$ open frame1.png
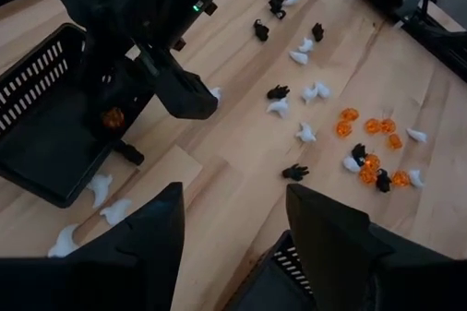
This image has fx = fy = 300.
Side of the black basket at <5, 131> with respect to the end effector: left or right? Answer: Left.
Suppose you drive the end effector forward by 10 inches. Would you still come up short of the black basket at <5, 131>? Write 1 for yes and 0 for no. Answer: 0
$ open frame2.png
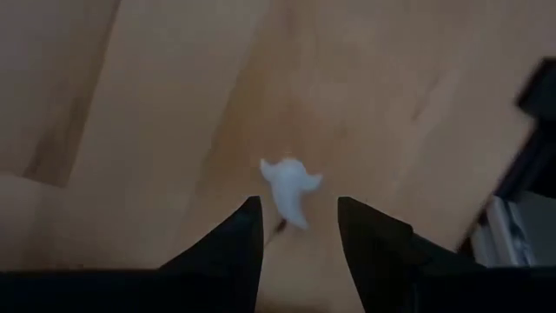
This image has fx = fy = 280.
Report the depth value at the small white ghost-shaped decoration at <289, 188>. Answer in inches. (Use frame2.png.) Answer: 5.1 inches.
